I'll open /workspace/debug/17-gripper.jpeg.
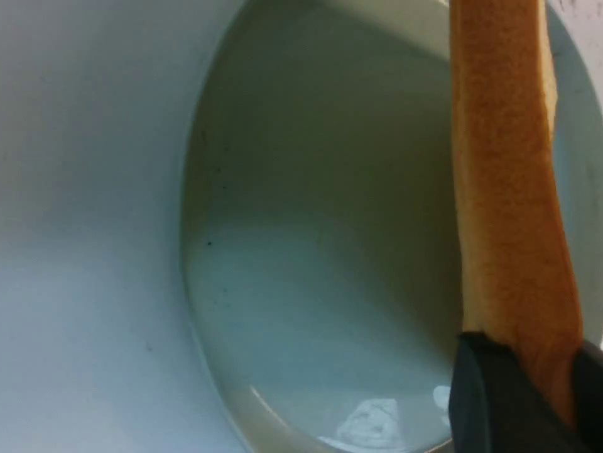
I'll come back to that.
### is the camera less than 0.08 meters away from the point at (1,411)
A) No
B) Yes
A)

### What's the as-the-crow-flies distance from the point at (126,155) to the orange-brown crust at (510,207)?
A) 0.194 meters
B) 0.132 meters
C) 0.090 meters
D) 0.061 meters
C)

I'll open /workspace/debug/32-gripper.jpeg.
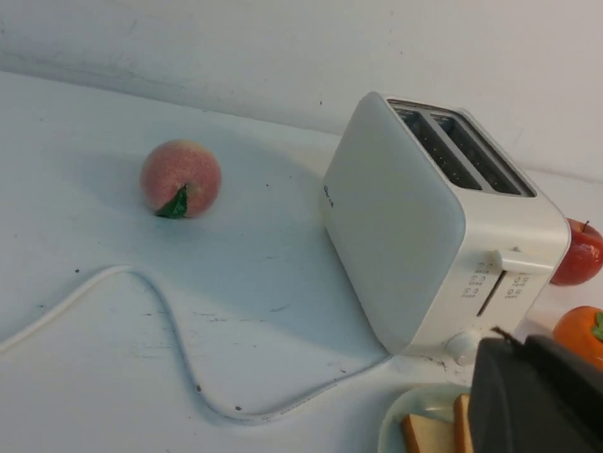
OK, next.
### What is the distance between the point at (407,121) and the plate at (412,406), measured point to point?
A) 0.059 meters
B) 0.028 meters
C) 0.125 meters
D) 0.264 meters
D)

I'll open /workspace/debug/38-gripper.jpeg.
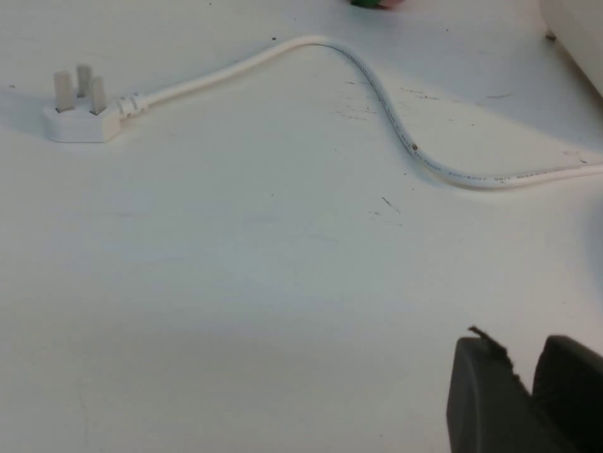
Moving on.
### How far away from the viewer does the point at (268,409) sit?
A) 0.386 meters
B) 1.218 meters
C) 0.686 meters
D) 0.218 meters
D)

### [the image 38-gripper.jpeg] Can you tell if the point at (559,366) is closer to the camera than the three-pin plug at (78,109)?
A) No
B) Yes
B)

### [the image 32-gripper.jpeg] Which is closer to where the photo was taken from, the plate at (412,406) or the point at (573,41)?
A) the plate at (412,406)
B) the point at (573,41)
A)

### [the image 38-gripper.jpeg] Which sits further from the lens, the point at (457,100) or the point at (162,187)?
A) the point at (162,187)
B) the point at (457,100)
B)

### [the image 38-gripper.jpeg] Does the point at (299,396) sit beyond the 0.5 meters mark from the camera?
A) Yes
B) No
B)

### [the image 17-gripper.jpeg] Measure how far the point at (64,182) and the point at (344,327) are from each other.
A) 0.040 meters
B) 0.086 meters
B)

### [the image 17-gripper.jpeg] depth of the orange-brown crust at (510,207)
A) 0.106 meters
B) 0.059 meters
A)

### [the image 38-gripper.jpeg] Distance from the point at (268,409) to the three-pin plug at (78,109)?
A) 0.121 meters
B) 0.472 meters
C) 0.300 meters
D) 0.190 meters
D)

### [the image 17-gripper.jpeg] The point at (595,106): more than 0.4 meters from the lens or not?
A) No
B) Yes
A)

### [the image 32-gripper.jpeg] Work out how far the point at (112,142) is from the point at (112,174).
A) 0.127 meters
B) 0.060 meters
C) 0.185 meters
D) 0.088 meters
B)

